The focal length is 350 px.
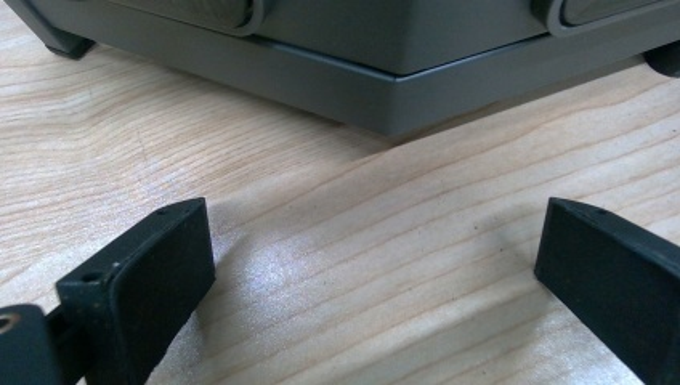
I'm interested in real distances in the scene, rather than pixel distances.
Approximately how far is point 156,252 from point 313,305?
6.3 cm

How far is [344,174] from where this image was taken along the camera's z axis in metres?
0.147

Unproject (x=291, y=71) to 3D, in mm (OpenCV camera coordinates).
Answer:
(-17, -42, 119)

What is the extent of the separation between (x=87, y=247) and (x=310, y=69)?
111mm

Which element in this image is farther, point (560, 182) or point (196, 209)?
point (560, 182)

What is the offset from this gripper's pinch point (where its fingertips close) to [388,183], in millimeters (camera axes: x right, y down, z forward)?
(10, -11, 30)

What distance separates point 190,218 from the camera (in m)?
0.086

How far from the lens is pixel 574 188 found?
0.481 feet

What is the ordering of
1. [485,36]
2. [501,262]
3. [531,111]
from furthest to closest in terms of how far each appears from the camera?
[531,111] → [501,262] → [485,36]

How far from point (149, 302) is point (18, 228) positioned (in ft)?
0.365

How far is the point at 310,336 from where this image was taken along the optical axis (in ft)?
0.387

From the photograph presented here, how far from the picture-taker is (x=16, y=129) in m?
0.155

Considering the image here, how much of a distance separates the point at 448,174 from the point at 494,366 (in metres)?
0.073

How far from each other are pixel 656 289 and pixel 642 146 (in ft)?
0.395

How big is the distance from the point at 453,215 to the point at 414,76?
0.060 metres

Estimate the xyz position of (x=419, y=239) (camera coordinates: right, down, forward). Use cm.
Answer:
(3.0, 1.8, 13.3)

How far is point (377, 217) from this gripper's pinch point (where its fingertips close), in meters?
0.024

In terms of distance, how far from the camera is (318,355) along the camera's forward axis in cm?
11.6

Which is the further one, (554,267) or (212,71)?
(212,71)

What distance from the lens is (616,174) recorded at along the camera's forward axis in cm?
14.9

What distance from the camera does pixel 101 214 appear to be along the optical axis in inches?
5.50

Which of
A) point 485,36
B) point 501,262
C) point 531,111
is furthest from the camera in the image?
point 531,111

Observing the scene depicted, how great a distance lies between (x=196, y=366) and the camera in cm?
11.6

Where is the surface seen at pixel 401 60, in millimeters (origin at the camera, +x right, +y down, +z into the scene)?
(18, -38, 100)

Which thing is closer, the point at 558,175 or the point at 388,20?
the point at 388,20

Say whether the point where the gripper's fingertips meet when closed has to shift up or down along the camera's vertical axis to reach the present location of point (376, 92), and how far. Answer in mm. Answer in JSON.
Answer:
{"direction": "up", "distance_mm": 39}

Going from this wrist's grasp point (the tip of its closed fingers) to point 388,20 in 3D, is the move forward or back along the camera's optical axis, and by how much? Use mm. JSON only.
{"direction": "back", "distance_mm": 22}
